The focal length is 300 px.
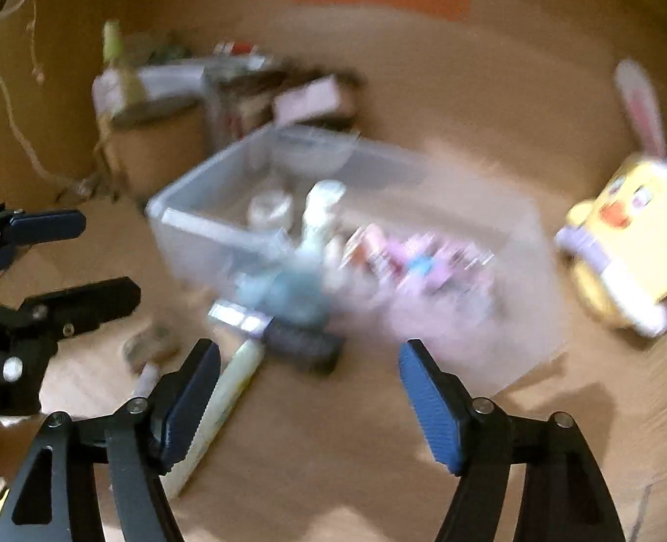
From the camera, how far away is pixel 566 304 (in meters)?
0.245

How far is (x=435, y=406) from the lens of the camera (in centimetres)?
8.0

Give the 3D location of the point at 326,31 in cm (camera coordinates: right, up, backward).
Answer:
(-0.1, 28.3, -27.5)

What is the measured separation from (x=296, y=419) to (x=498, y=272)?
216mm

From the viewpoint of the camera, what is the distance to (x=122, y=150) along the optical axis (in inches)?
8.38

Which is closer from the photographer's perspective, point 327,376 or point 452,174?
point 327,376

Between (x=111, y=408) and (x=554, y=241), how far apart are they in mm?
486

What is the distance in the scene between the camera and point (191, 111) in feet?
0.721

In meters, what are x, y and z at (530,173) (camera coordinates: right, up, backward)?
(0.243, 0.117, -0.299)

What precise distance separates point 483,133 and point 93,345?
17.13 inches

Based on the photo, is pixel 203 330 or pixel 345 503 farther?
pixel 203 330

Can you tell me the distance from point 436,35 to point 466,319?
0.986 feet

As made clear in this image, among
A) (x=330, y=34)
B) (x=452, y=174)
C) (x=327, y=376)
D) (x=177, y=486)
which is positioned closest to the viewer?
(x=177, y=486)

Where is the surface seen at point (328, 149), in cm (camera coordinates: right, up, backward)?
(-0.4, 11.4, -26.8)

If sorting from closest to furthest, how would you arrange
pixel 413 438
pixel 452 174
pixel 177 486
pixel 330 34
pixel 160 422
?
pixel 160 422, pixel 177 486, pixel 413 438, pixel 452 174, pixel 330 34

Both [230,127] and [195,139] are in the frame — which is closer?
[195,139]

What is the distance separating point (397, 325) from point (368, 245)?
9.1cm

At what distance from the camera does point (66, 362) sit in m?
0.153

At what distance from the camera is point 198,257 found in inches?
7.20

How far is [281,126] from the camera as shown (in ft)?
0.886

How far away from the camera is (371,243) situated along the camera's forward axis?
23.1cm

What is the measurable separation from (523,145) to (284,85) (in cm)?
27.6

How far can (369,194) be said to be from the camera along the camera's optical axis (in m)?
0.285
